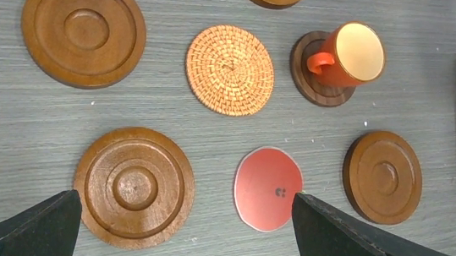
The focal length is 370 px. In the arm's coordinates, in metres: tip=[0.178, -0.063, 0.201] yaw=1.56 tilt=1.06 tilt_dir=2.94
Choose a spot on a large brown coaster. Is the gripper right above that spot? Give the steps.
Large brown coaster: at (134, 187)
Spot straight below the gripper: (121, 204)
Offset right in the image: about 0.011 m
Offset up in the image: about 0.015 m
Image right, in the arm's axes = (cos(yaw), sin(yaw)) = (cos(1.56), sin(1.56)) = (0.011, 1.000)
Image up, in the arm's axes = (-sin(yaw), cos(yaw)) = (-1.000, 0.011)
Move = offset right * image right + offset up * image up = 0.011 * (0.011, 1.000) + 0.015 * (-1.000, 0.011) = (-0.015, 0.011) m
Goal = tip + move = (0.178, -0.063) + (-0.015, 0.011) = (0.163, -0.052) m
Length of the move = sqrt((-0.015)^2 + 0.011^2) = 0.019 m
Lined up (within 0.02 m)? 0.019 < 0.02, so yes
